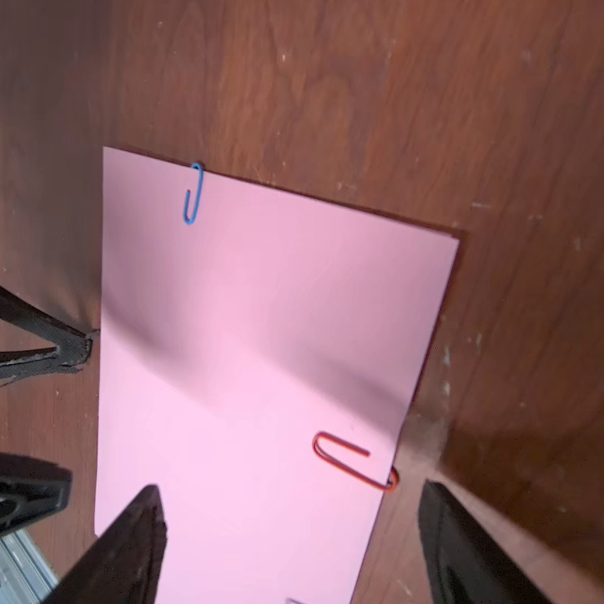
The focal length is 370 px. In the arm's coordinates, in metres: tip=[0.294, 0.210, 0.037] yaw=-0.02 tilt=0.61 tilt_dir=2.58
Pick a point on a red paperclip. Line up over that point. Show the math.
Red paperclip: at (322, 434)
Going straight down, the gripper lands at: (343, 451)
Gap right in the picture ≈ -0.007 m
Gap up in the picture ≈ 0.003 m
Picture right, in the arm's axes = (cos(yaw), sin(yaw)) = (cos(-0.02), sin(-0.02)) = (1.000, -0.020)
Picture up, in the arm's axes = (-sin(yaw), cos(yaw)) = (0.020, 1.000)
Move = gap right · picture right + gap up · picture up = -0.007 · (1.000, -0.020) + 0.003 · (0.020, 1.000) = (-0.007, 0.003) m
New position = tip + move = (0.294, 0.210) + (-0.007, 0.003) = (0.287, 0.213) m
Distance to move = √((-0.007)² + 0.003²) = 0.008 m
Lined up before moving (within 0.02 m)? 0.008 < 0.02, so yes
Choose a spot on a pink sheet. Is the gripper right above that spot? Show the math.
Pink sheet: at (271, 310)
Going straight down, the gripper lands at: (343, 451)
Gap right in the picture ≈ -0.027 m
Gap up in the picture ≈ 0.039 m
Picture right, in the arm's axes = (cos(yaw), sin(yaw)) = (cos(-0.02), sin(-0.02)) = (1.000, -0.020)
Picture up, in the arm's axes = (-sin(yaw), cos(yaw)) = (0.020, 1.000)
Move = gap right · picture right + gap up · picture up = -0.027 · (1.000, -0.020) + 0.039 · (0.020, 1.000) = (-0.026, 0.040) m
New position = tip + move = (0.294, 0.210) + (-0.026, 0.040) = (0.268, 0.250) m
Distance to move = √((-0.026)² + 0.040²) = 0.048 m
Lined up (within 0.02 m)? 0.048 ≥ 0.02, so no
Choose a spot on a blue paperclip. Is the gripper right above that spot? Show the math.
Blue paperclip: at (189, 220)
Going straight down, the gripper lands at: (343, 451)
Gap right in the picture ≈ -0.064 m
Gap up in the picture ≈ 0.067 m
Picture right, in the arm's axes = (cos(yaw), sin(yaw)) = (cos(-0.02), sin(-0.02)) = (1.000, -0.020)
Picture up, in the arm's axes = (-sin(yaw), cos(yaw)) = (0.020, 1.000)
Move = gap right · picture right + gap up · picture up = -0.064 · (1.000, -0.020) + 0.067 · (0.020, 1.000) = (-0.063, 0.068) m
New position = tip + move = (0.294, 0.210) + (-0.063, 0.068) = (0.231, 0.278) m
Distance to move = √((-0.063)² + 0.068²) = 0.093 m
Lined up (within 0.02 m)? 0.093 ≥ 0.02, so no
